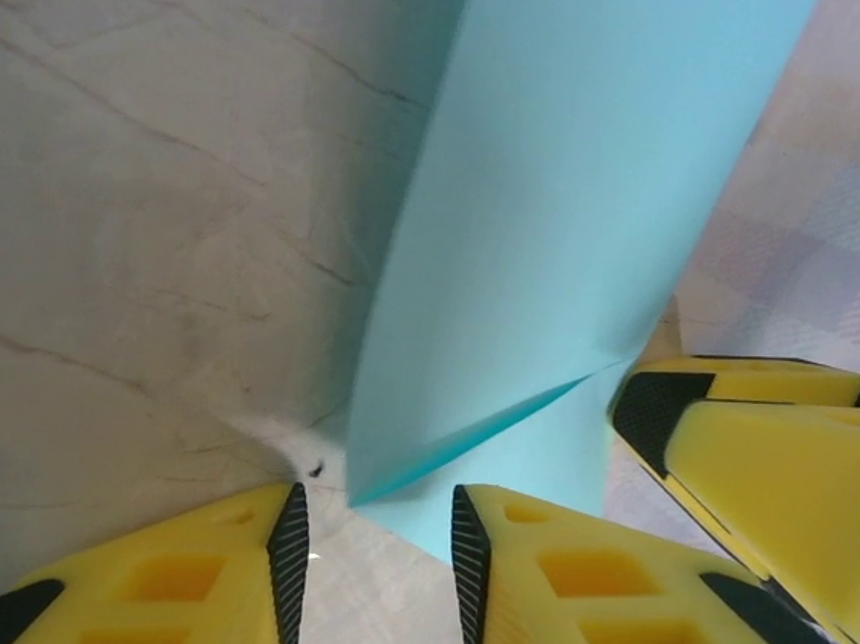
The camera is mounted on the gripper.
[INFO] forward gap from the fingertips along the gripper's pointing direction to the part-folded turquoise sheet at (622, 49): 0.028 m
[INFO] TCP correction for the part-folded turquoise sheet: 0.037 m right / 0.065 m up
